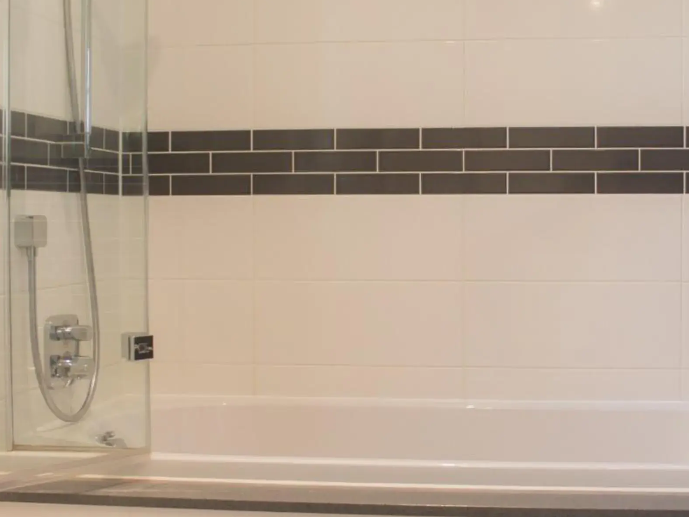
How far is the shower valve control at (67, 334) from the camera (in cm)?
168.9
